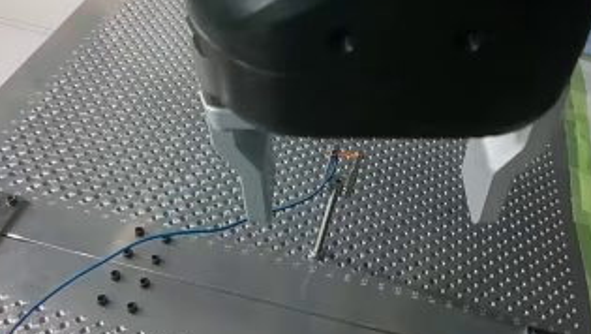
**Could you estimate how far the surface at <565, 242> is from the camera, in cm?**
The depth is 73 centimeters.

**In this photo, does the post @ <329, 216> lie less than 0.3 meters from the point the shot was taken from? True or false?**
false

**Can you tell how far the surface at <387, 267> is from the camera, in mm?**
The depth is 658 millimeters.

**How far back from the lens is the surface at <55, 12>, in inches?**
Approximately 75 inches.

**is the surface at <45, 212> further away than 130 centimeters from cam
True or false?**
false

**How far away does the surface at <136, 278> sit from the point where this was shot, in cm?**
The surface at <136, 278> sits about 60 centimeters away.

